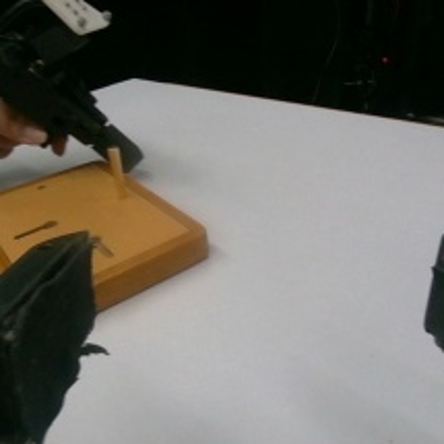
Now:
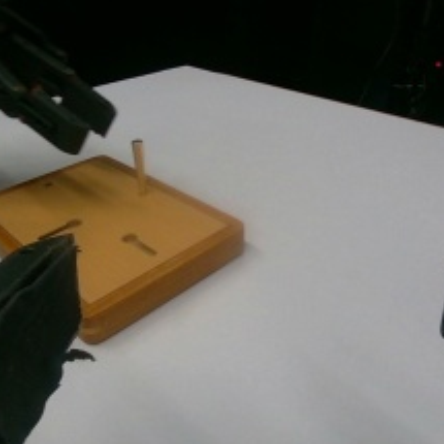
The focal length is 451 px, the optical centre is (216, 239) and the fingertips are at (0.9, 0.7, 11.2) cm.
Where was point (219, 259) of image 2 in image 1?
[180, 263]
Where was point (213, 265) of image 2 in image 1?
[172, 269]
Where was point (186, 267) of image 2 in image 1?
[140, 270]
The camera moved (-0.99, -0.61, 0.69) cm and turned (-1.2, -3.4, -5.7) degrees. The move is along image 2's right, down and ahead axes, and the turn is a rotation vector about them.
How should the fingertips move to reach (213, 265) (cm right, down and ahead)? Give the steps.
Match in image 1: (172, 269)
Lens distortion: small
Corrected for the turn = (172, 269) rotated by (1.2, 3.4, 5.7) degrees = (197, 256)
Parallax in x = 197 - 213 = -16 px
Pixels from centre = 197 - 216 = -19 px
Depth = (focal length * move right - pixels from centre * move ahead) / parallax = (451 * (-0.99) - (-19) * 0.69) / (-16) = (-446.49 - (-13.11)) / (-16) = -433.38 / (-16) = 27.1 cm
Right of the camera = (x - centre x) * depth / focal length = (213 - 216) * 27.1 / 451 = -0.2 cm
Down from the camera = (y - centre y) * depth / focal length = (265 - 239) * 27.1 / 451 = 1.6 cm
From the fingertips = (right, down, depth) - fingertips = (-0.2, 1.6, 27.1) - (0.9, 0.7, 11.2) = (-1.1, 0.9, 15.9) cm
Is that point where the fingertips would close? no
